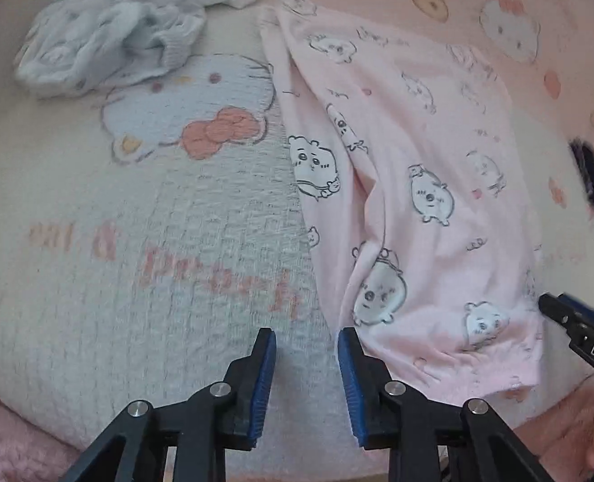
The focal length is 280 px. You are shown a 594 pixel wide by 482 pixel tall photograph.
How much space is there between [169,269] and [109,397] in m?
0.087

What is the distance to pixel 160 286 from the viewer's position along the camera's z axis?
14.1 cm

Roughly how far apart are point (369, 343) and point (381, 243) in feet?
0.187

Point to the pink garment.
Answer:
[424,200]

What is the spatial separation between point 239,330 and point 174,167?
0.109 m

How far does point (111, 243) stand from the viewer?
142 mm

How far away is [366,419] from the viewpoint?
0.066 meters

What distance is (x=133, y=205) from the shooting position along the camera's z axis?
0.495 feet

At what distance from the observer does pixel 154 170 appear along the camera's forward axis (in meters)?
0.159

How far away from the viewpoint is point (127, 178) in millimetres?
155

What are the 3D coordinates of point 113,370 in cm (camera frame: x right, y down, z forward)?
(-10.7, 7.1, 12.1)

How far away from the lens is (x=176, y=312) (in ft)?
0.454

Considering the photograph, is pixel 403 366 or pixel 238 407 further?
pixel 403 366

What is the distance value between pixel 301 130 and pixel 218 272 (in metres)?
0.105

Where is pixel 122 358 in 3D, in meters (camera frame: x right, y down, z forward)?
(-0.100, 0.064, 0.125)

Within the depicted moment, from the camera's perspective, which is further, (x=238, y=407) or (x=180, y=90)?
(x=180, y=90)

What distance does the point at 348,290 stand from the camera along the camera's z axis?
0.146 m
